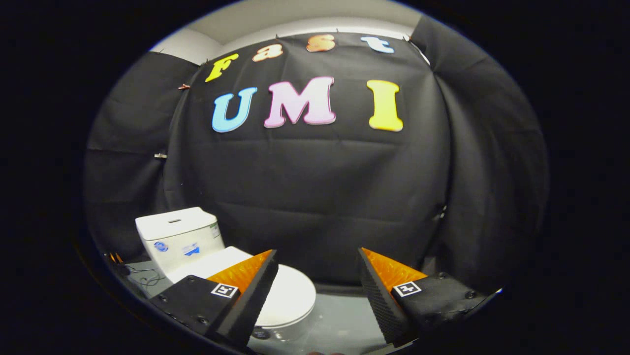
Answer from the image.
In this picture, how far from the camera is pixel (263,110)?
74 centimeters
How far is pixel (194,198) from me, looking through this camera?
86 centimeters
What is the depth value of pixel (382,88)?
63 centimeters
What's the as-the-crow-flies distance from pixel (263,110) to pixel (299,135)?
28 centimeters
